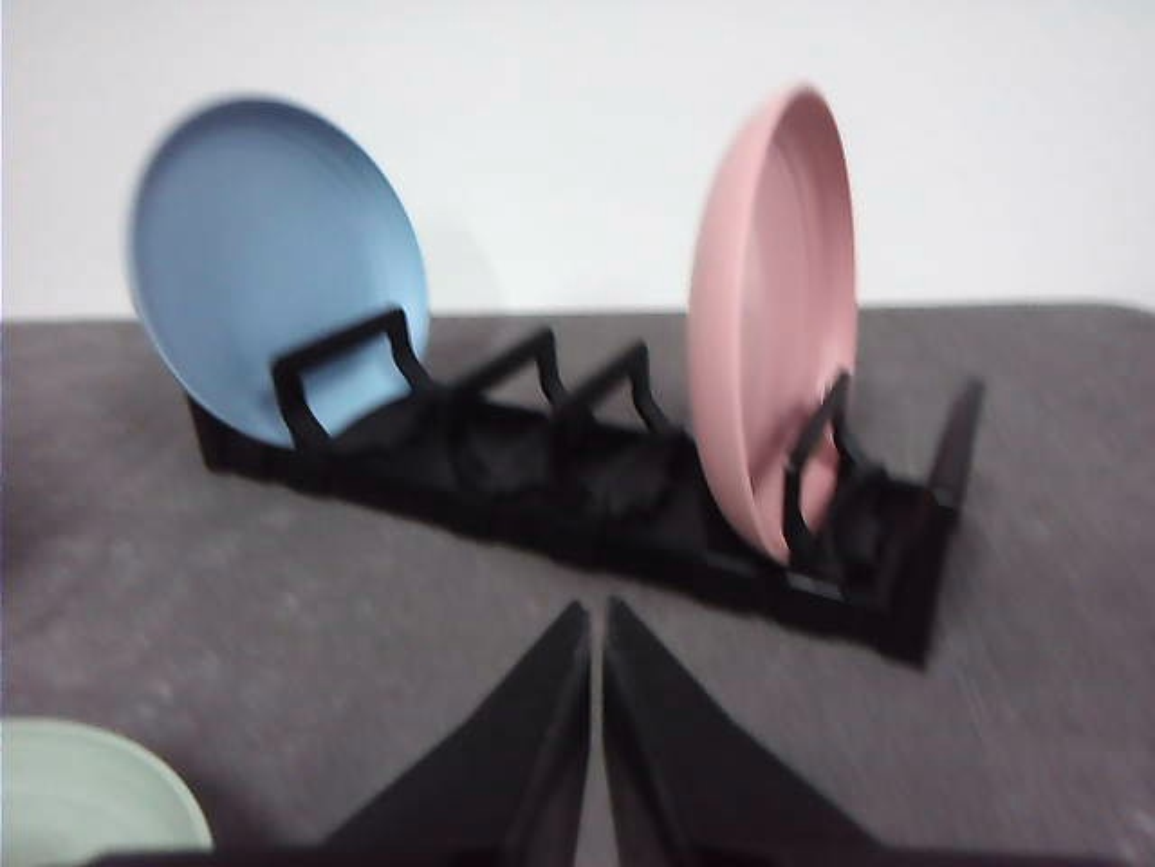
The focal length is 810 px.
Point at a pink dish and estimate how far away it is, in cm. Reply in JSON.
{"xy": [778, 307], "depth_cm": 39.0}
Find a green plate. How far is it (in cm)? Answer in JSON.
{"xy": [80, 795], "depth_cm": 26.2}
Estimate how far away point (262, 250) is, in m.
0.471
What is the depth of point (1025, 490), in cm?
43.9
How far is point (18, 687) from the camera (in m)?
0.325
